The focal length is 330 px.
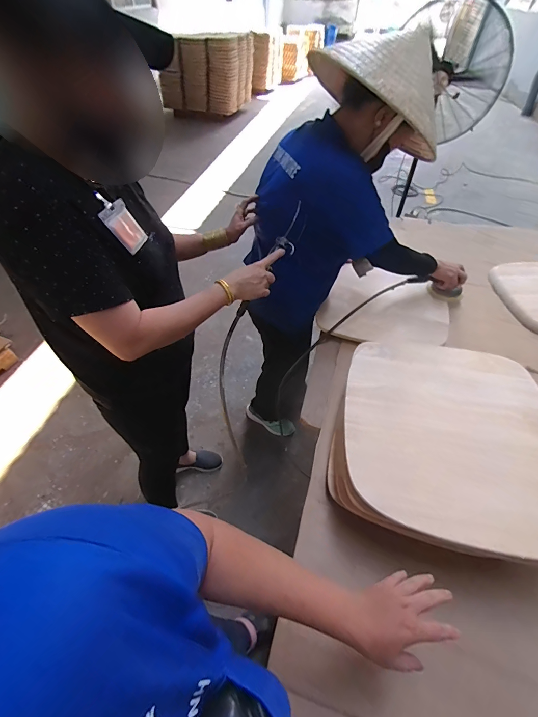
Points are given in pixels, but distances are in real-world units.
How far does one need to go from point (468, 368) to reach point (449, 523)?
356 mm

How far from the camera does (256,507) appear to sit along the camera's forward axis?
1.418 m

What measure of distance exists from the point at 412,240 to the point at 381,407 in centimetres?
106.8

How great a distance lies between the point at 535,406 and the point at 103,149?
1.036m

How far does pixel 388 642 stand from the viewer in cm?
40.0

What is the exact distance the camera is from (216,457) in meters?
1.552

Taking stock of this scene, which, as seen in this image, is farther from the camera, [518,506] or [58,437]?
[58,437]

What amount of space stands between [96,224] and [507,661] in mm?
1001

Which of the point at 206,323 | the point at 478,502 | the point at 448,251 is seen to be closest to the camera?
the point at 478,502

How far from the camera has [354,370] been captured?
75.3 cm

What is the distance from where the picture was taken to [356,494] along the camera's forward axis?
0.597 m

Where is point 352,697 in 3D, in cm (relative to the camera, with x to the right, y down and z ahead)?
(12.7, 51.3, 49.9)

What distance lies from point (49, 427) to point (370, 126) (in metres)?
1.957

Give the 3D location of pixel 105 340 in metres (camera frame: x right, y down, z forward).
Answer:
(-0.303, -0.034, 0.614)

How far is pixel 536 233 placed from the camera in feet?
4.874

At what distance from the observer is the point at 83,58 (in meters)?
0.547

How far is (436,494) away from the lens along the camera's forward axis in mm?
580

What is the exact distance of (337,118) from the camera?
33.44 inches

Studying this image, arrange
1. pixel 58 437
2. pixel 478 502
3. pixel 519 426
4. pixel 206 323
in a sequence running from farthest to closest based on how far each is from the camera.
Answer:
pixel 206 323, pixel 58 437, pixel 519 426, pixel 478 502

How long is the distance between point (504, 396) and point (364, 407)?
11.89 inches

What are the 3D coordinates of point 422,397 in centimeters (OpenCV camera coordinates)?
(32.2, 8.3, 69.2)

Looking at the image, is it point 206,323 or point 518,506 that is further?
point 206,323

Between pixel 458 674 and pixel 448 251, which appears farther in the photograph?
pixel 448 251
